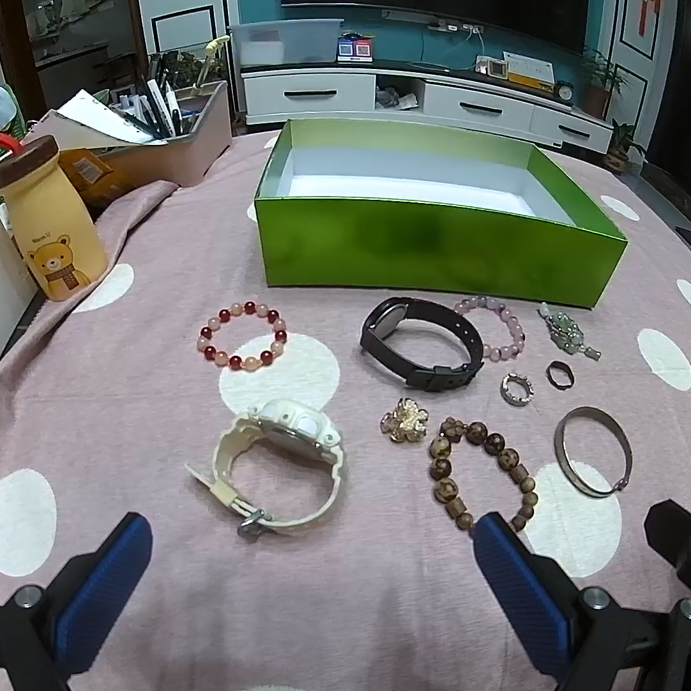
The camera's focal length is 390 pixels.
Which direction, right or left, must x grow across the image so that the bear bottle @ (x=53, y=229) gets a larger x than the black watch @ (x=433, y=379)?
left

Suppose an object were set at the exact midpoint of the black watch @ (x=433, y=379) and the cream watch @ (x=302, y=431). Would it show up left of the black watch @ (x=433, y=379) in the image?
yes

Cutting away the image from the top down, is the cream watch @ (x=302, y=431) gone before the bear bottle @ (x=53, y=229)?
no

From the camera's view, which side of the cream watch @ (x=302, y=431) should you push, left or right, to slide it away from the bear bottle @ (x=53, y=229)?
left

